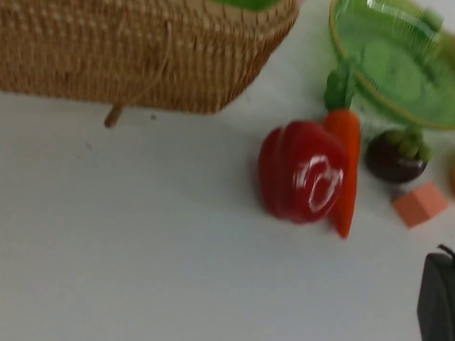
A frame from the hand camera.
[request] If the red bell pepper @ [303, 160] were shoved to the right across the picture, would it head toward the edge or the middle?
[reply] the edge
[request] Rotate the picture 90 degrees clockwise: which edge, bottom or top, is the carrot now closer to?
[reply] bottom
